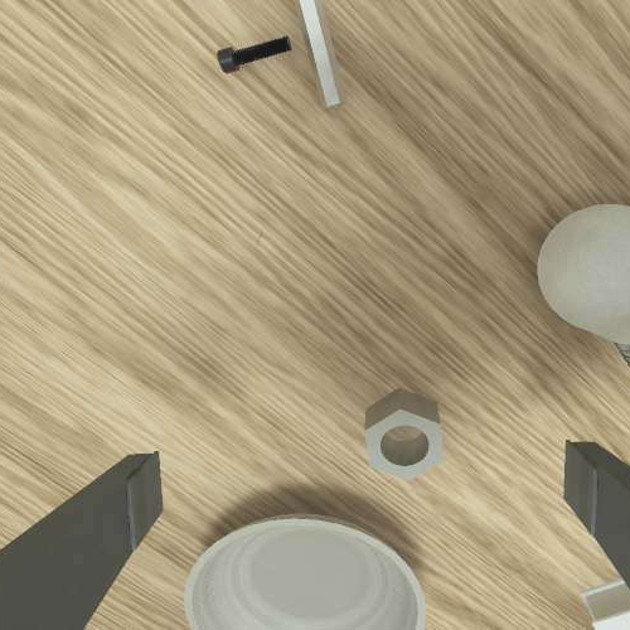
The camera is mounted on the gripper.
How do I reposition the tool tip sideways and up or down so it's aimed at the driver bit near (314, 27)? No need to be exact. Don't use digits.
Left by one centimetre, up by twelve centimetres

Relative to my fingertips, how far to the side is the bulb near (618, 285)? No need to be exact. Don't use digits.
Right by six centimetres

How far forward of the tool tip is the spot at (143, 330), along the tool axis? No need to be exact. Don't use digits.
Five centimetres

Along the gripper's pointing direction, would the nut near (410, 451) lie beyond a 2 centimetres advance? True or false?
True

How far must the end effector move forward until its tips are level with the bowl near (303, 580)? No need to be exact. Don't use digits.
Seven centimetres

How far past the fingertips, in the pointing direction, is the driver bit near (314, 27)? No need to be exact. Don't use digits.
Two centimetres

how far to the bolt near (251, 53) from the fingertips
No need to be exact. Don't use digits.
Twelve centimetres

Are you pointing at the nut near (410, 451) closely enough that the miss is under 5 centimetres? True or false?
True

